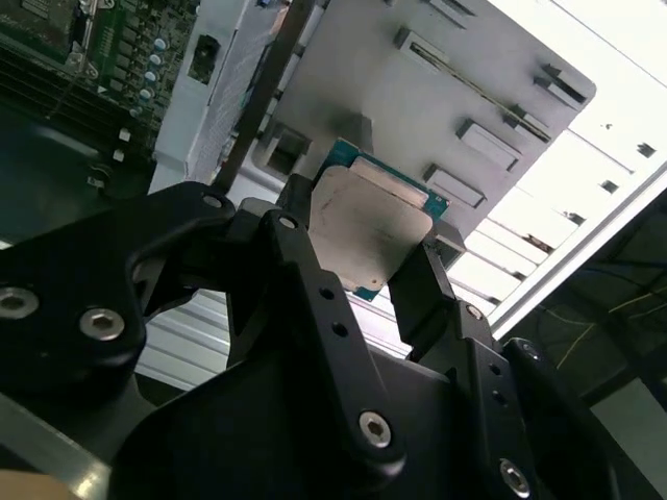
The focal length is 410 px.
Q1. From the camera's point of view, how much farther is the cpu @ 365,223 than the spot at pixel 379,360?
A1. 5.9cm.

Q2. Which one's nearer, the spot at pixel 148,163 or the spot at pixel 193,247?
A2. The spot at pixel 193,247.

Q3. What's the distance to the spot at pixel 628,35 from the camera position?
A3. 31.3cm.

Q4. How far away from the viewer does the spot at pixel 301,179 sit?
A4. 14.5cm.

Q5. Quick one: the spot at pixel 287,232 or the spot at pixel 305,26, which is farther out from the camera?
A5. The spot at pixel 305,26.

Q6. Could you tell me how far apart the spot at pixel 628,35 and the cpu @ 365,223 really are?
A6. 31.3cm.

